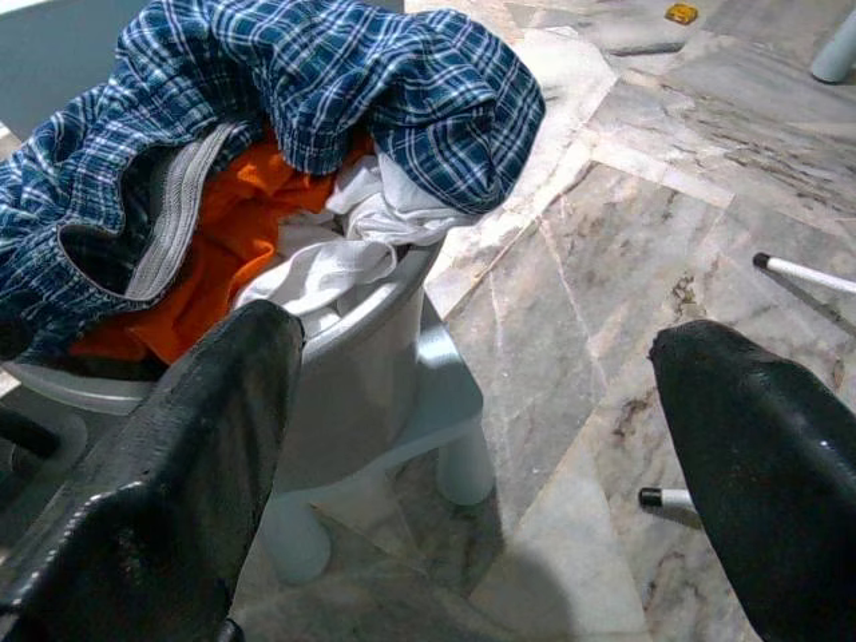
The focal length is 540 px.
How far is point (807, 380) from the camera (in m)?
0.07
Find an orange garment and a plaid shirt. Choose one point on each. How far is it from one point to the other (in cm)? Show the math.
Orange garment: pixel (260, 187), depth ≈ 32.6 cm
Plaid shirt: pixel (444, 96), depth ≈ 29.1 cm
Difference across the image ≈ 11.8 cm
Depth difference = 32.6 − 29.1 = 3.5 cm
Distance = √(difference across the image² + depth difference²) = √(11.8² + 3.5²) = 12.3 cm
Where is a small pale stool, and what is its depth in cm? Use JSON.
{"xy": [444, 424], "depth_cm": 62.3}
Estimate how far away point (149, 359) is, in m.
0.30
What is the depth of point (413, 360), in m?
0.53
